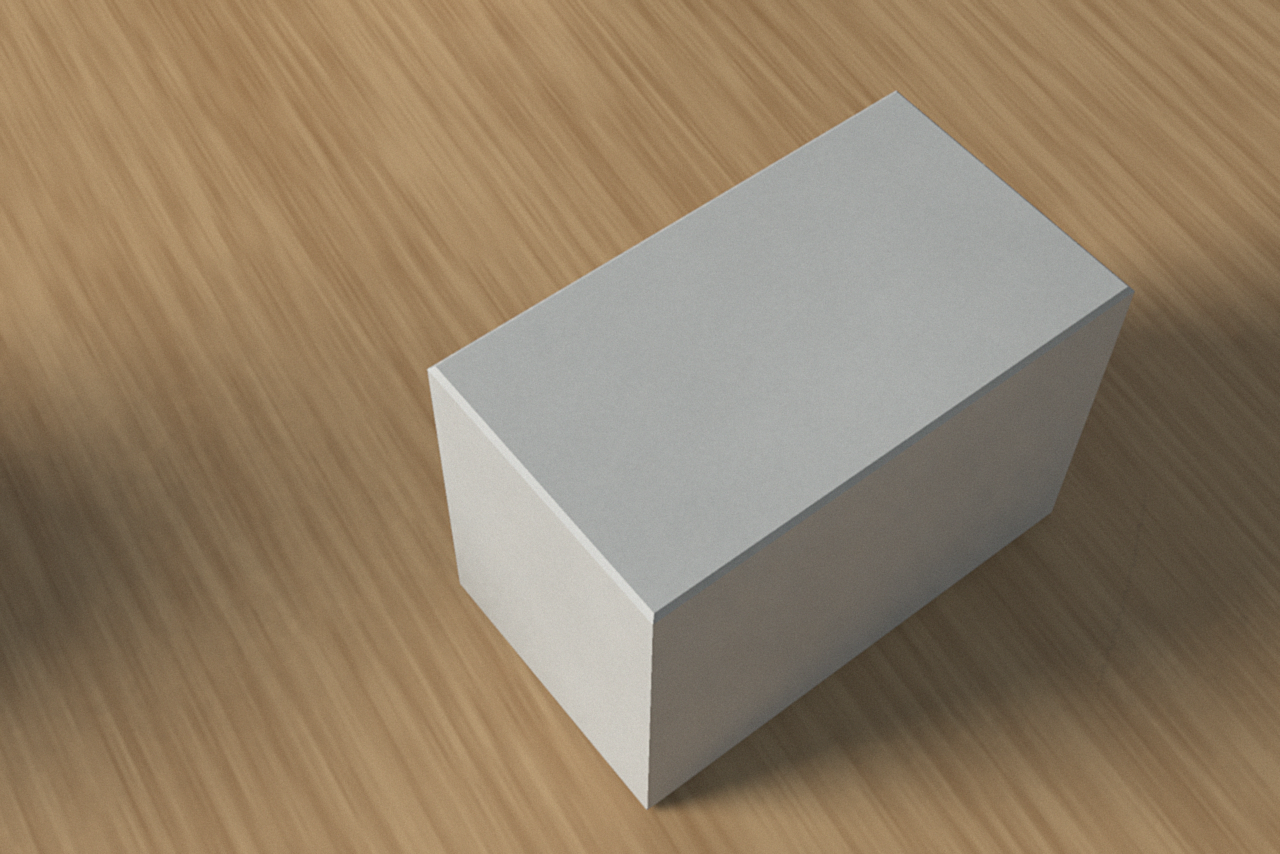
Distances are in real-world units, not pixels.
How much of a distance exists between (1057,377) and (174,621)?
137mm

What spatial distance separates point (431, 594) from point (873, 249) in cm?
8.9

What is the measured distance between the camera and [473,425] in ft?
0.746

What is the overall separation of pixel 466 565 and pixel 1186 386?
12.5cm

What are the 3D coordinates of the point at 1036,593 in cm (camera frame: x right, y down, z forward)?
(6.2, 2.6, 27.8)

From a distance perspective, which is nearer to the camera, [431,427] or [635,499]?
[635,499]

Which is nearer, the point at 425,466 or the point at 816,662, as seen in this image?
the point at 816,662

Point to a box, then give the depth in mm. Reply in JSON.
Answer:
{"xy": [769, 435], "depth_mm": 225}

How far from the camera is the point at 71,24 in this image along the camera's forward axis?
348 mm

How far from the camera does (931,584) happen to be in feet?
0.888

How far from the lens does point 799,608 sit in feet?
0.786

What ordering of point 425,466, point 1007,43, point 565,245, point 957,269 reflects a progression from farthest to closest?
1. point 1007,43
2. point 565,245
3. point 425,466
4. point 957,269

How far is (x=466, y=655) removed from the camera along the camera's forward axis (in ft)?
0.891

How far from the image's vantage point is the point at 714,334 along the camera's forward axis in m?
0.234

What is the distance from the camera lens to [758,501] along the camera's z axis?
219 mm

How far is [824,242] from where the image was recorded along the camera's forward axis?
243mm

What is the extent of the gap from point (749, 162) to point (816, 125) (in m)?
0.016

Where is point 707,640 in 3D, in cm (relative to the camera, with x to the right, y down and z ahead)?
(0.9, 2.7, 22.6)
